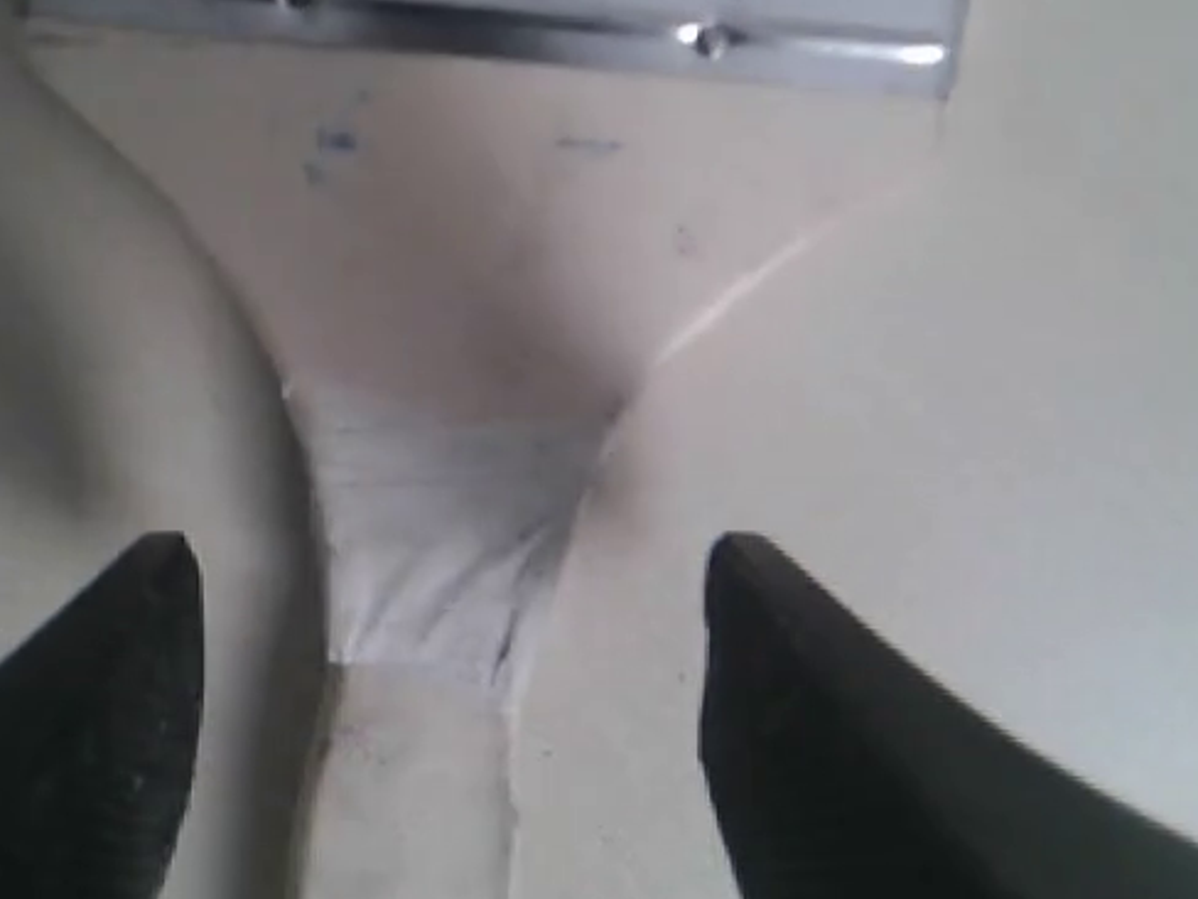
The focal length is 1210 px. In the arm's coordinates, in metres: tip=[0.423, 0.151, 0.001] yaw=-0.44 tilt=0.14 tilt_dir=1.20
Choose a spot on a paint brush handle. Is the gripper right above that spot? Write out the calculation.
Paint brush handle: pixel (411, 794)
Where the gripper would land: (442, 547)
Offset right in the picture ≈ -0.003 m
Offset up in the picture ≈ -0.028 m
Picture right, in the arm's axes = (cos(yaw), sin(yaw)) = (cos(-0.44), sin(-0.44)) = (0.905, -0.426)
Picture up, in the arm's axes = (-sin(yaw), cos(yaw)) = (0.426, 0.905)
Move = offset right × picture right + offset up × picture up = -0.003 × (0.905, -0.426) + (-0.028) × (0.426, 0.905) = (-0.015, -0.024) m
New position = tip + move = (0.423, 0.151) + (-0.015, -0.024) = (0.408, 0.127) m
Distance to move = √((-0.015)² + (-0.024)²) = 0.028 m
Lined up (within 0.02 m)? 0.028 ≥ 0.02, so no
